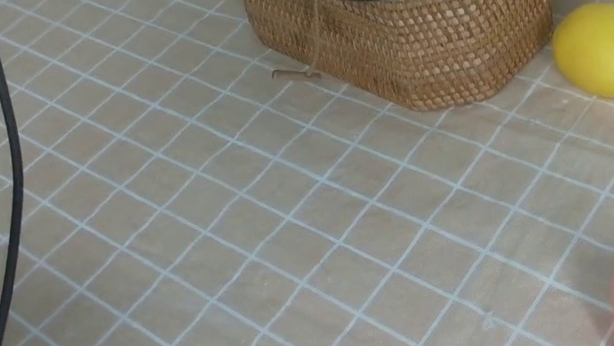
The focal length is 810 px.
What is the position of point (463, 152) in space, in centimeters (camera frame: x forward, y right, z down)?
(59.0, 11.5, -1.5)

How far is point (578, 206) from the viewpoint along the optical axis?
0.528m

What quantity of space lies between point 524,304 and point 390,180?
0.146m

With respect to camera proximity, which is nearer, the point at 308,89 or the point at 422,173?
the point at 422,173

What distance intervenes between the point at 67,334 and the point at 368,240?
21.3 centimetres

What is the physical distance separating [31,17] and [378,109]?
43.2 cm

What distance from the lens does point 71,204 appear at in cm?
67.5

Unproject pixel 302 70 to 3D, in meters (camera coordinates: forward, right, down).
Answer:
(0.706, -0.003, -0.089)

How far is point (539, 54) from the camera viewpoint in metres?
0.636

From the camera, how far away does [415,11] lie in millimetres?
554

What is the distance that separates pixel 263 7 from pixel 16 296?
292 millimetres

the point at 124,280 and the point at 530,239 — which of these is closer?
the point at 530,239

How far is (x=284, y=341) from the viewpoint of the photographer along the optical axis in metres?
0.530

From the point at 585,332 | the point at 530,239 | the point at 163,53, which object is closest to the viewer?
the point at 585,332

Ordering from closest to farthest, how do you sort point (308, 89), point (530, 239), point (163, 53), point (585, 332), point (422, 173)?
point (585, 332), point (530, 239), point (422, 173), point (308, 89), point (163, 53)

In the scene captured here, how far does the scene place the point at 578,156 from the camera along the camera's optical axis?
1.828 ft

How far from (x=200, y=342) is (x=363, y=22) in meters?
0.250

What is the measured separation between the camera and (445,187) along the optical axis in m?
0.575

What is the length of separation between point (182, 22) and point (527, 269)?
446mm

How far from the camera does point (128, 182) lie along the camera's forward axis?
0.673 meters

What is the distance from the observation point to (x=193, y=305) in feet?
1.876

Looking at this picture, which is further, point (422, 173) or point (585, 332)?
point (422, 173)

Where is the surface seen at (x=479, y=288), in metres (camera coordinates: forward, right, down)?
(0.512, 0.110, 0.074)
